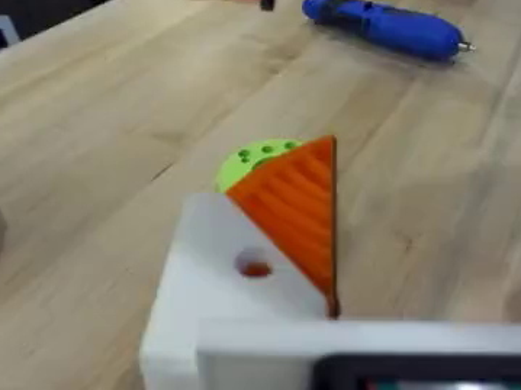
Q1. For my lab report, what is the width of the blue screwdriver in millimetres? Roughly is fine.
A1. 44

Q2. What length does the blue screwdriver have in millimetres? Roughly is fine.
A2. 217

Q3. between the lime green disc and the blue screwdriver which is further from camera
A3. blue screwdriver

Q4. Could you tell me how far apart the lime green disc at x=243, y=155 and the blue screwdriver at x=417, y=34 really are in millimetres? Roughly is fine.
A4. 256

